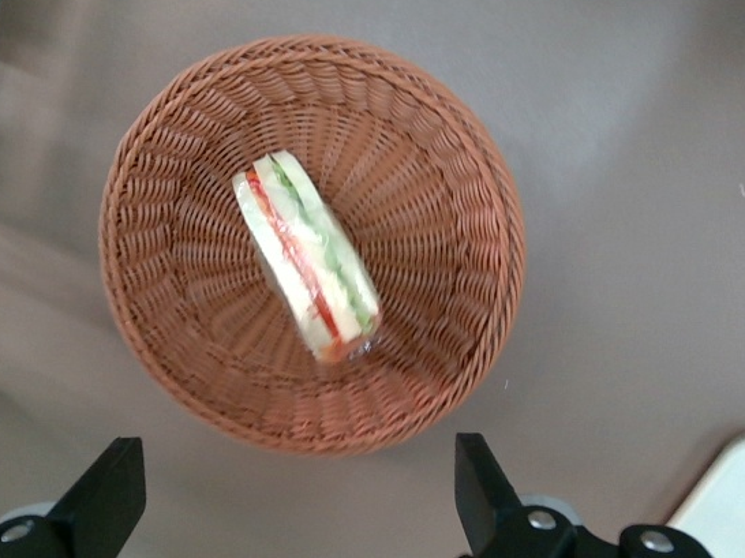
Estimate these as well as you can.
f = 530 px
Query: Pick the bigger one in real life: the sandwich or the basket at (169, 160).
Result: the basket
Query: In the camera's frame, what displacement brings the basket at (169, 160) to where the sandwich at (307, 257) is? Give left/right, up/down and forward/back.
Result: 10.4 cm right, then 7.0 cm down, then 6.5 cm back
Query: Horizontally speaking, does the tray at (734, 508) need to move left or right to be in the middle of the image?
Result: left
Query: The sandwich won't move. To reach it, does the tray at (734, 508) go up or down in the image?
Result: up
